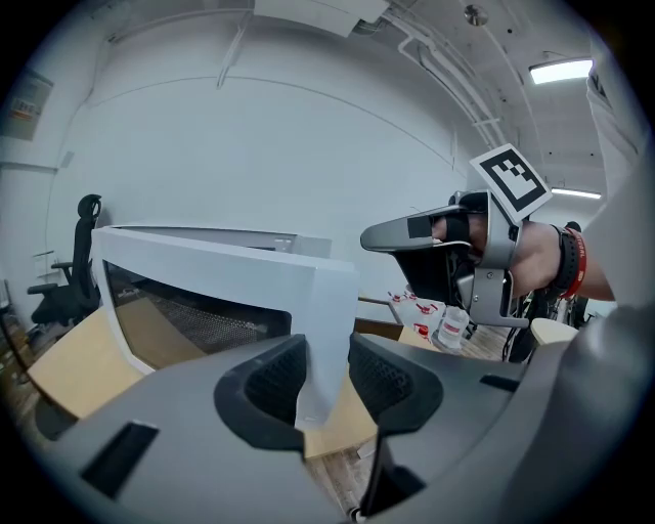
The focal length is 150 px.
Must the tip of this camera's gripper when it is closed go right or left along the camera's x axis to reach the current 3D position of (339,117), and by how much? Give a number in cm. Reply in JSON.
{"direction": "right", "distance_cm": 8.2}

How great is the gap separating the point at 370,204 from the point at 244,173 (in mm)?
1072

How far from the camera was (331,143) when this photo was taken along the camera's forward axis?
109.9cm

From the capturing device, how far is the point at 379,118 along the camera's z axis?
1179 mm

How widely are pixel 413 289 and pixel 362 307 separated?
0.30 metres

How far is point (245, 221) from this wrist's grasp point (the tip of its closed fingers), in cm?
114.4

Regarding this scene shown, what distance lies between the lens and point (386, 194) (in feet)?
4.54

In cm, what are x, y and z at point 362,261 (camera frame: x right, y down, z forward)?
(32.2, 2.1, 144.8)

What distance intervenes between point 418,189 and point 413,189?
7.2 cm

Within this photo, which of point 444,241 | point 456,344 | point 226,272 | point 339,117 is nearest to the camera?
point 226,272

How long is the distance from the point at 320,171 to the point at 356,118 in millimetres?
669

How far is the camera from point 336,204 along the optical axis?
4.046 feet

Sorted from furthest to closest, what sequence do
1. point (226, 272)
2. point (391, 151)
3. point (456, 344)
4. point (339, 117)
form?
point (456, 344) → point (391, 151) → point (339, 117) → point (226, 272)

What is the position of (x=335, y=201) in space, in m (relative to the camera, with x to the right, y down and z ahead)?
(0.052, -0.477, 1.224)

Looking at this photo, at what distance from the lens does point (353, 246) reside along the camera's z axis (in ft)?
4.51

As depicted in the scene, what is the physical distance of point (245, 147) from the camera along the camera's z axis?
2.936 feet

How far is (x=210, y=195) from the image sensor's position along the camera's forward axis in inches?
35.10

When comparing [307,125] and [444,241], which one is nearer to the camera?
[444,241]

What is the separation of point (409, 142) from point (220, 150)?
181.3 cm

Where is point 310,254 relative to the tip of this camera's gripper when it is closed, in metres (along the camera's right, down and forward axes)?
(-0.049, -0.065, 0.239)

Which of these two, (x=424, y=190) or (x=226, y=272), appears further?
(x=424, y=190)

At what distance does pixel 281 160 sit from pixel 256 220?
0.49 metres

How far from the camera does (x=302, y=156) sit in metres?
1.05

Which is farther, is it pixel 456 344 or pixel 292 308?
pixel 456 344

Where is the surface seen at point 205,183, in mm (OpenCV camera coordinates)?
(-868, -532, 857)

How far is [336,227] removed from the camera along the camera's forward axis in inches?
50.37

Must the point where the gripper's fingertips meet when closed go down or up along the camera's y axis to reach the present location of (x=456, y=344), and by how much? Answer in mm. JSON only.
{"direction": "down", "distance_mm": 1028}
